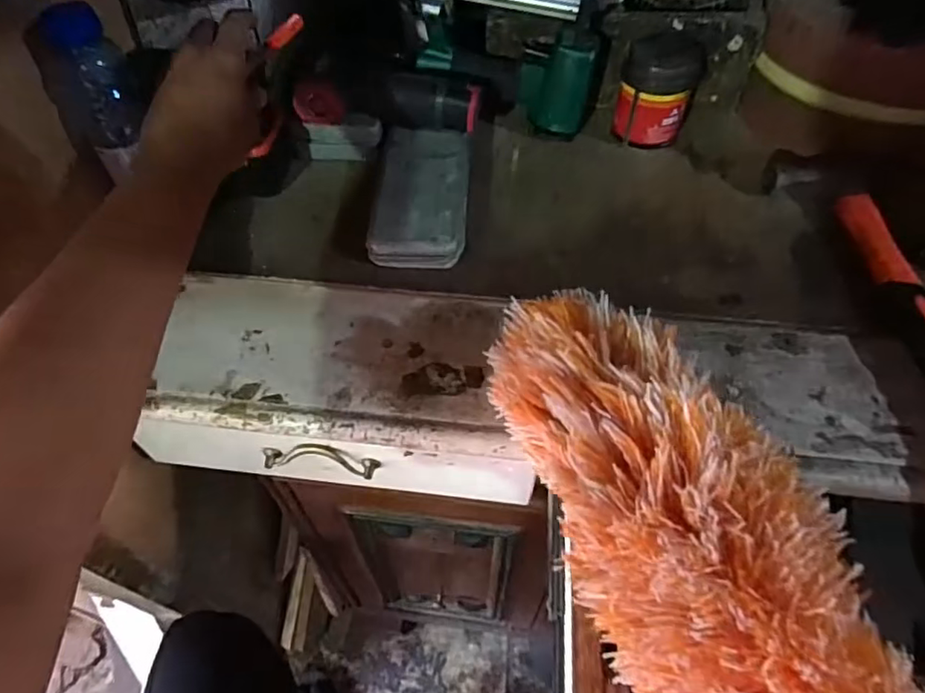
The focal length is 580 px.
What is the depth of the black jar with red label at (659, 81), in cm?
61.0
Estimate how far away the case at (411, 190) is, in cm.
57.8
